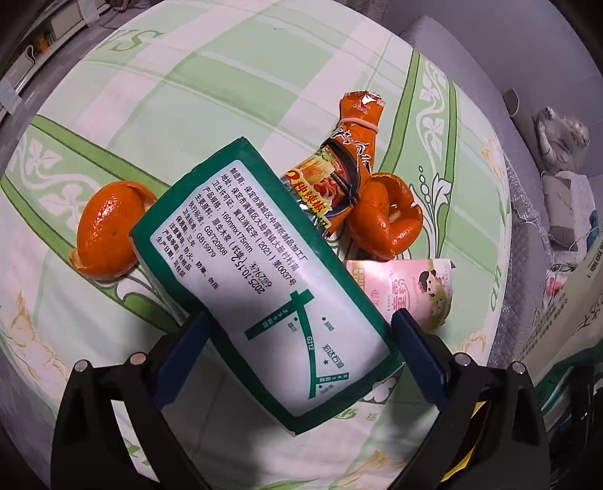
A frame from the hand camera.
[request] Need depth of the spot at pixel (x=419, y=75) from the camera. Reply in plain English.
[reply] It's 0.250 m away.
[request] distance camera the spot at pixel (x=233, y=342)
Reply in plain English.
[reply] Somewhere near 0.095 m.
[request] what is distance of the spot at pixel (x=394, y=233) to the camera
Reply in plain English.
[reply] Around 0.158 m.
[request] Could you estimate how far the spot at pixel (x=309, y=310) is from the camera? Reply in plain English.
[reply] Its depth is about 0.098 m.
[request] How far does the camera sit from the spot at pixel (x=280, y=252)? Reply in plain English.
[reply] Maybe 0.098 m.
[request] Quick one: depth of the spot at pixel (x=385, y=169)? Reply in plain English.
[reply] Depth: 0.203 m.
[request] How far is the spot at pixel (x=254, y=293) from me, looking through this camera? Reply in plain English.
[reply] The spot at pixel (x=254, y=293) sits about 0.096 m away.
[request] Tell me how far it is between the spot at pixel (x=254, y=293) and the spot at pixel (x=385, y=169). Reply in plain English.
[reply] approx 0.173 m
